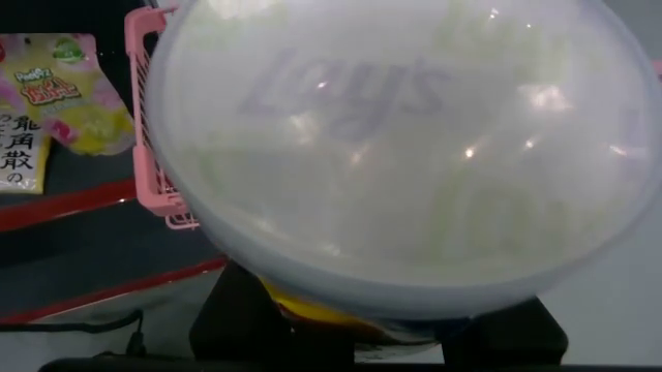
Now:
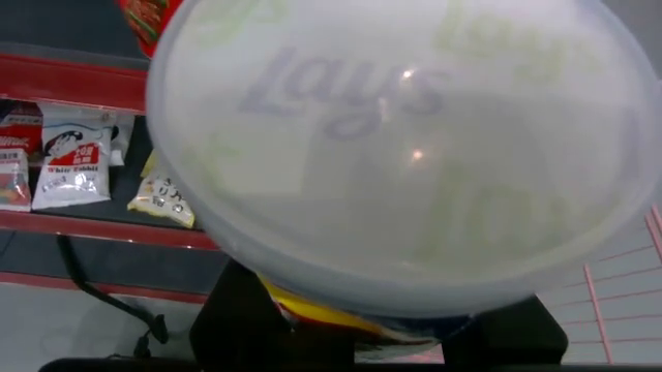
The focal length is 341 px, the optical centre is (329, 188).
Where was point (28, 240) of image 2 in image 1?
out of view
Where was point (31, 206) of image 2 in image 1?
out of view
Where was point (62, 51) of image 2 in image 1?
out of view
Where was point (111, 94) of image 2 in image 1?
out of view
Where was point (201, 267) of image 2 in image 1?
[112, 260]
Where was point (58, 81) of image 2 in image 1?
out of view
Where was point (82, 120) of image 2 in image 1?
out of view
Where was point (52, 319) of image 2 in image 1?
out of view
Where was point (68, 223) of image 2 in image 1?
out of view
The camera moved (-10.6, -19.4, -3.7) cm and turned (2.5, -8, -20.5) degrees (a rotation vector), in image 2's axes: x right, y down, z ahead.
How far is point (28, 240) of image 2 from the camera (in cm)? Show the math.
Match in image 1: out of view, so can't triangulate
Estimated depth: about 101.4 cm
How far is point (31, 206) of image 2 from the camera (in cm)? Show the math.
Match in image 1: out of view, so can't triangulate
Estimated depth: about 64.9 cm
